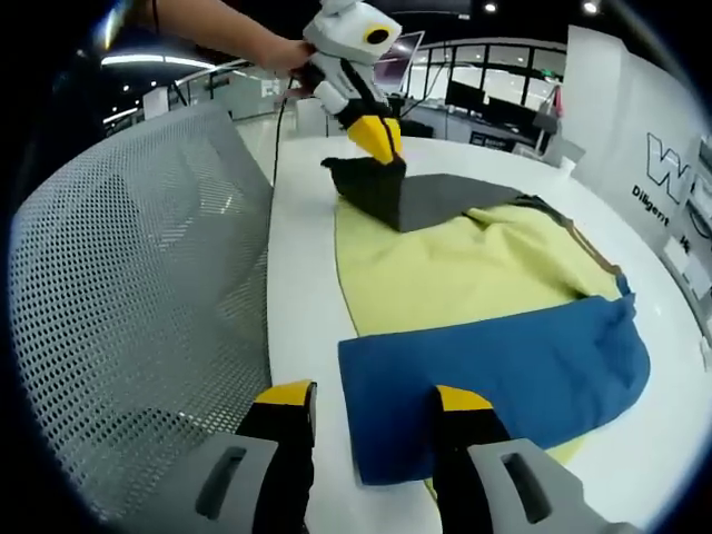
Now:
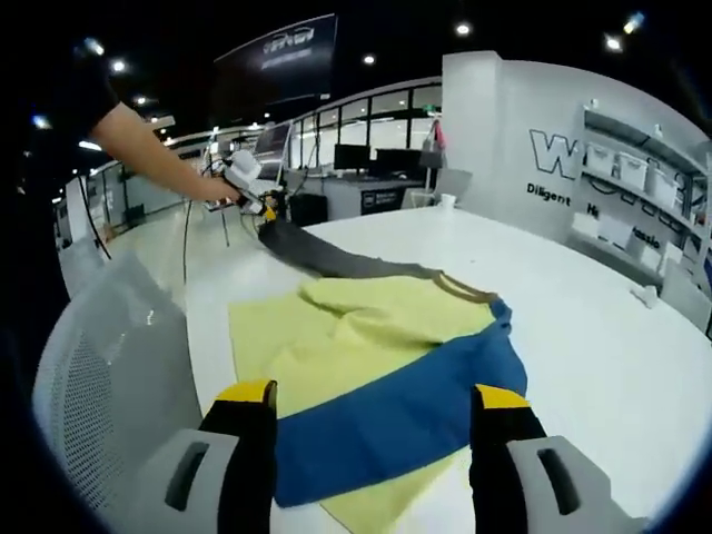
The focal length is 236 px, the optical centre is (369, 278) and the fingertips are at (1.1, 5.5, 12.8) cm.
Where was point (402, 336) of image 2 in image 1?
[557, 270]
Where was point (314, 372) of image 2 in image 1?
[449, 277]
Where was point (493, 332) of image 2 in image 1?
[627, 307]
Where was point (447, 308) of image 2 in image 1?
[586, 262]
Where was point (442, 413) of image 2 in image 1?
[588, 378]
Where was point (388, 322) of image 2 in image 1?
[546, 248]
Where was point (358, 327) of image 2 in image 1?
[510, 242]
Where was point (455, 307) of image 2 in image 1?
[591, 264]
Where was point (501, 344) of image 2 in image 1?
[628, 325]
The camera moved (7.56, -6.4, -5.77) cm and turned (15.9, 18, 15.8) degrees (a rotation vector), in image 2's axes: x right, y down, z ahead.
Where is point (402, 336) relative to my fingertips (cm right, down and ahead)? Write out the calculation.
In image 1: (557, 270)
Lens distortion: too large to triangulate
Depth ≈ 28.4 cm
Right of the camera ≈ 4.1 cm
Down from the camera ≈ 7.2 cm
Offset = (right, down, depth) − fingertips = (4.1, 7.2, 28.4) − (1.1, 5.5, 12.8) = (3.0, 1.7, 15.6) cm
Is that point where the fingertips would close? no
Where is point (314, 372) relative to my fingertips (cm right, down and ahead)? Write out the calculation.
In image 1: (449, 277)
Lens distortion: too large to triangulate
Depth ≈ 24.7 cm
Right of the camera ≈ -6.2 cm
Down from the camera ≈ 10.6 cm
Offset = (right, down, depth) − fingertips = (-6.2, 10.6, 24.7) − (1.1, 5.5, 12.8) = (-7.3, 5.1, 11.9) cm
Is that point where the fingertips would close? no
